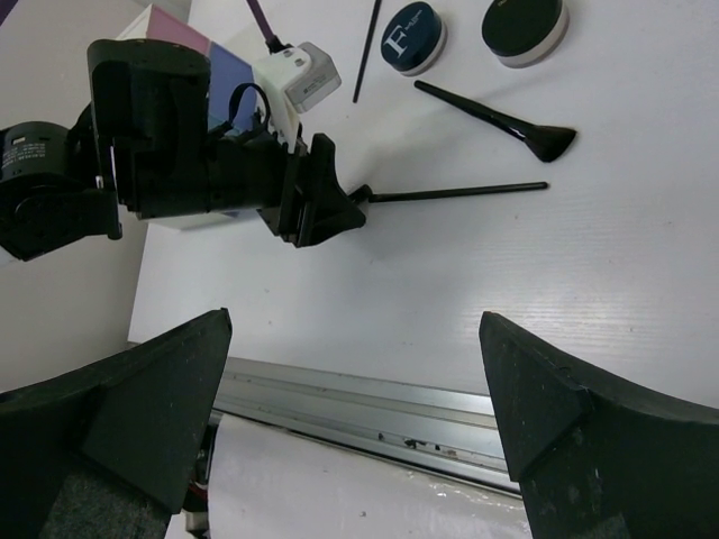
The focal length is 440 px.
I want to know how far the point at (x=407, y=390) is from the camera.
A. 677 mm
B. 381 mm
C. 214 mm
B
Which one's nearer, the point at (x=471, y=267) or the blue-topped compact at (x=412, y=33)?
A. the blue-topped compact at (x=412, y=33)
B. the point at (x=471, y=267)
B
how far away is the point at (x=273, y=465) from the camera in this shot
A. 453 mm
B. 896 mm
A
Is the point at (x=278, y=93) less than 750 mm out from the lens?
A. Yes
B. No
A
What's the depth to the point at (x=475, y=384)?
A. 337 mm
B. 2901 mm
C. 1416 mm
D. 691 mm
A
How far away does the point at (x=534, y=106) sit from the point where this was shot?
A. 491 mm
B. 692 mm
C. 348 mm
C
Tell me how far into the scene the point at (x=476, y=195) sits, measured from the camera.
A. 697 mm
B. 367 mm
C. 1324 mm
D. 193 mm
B
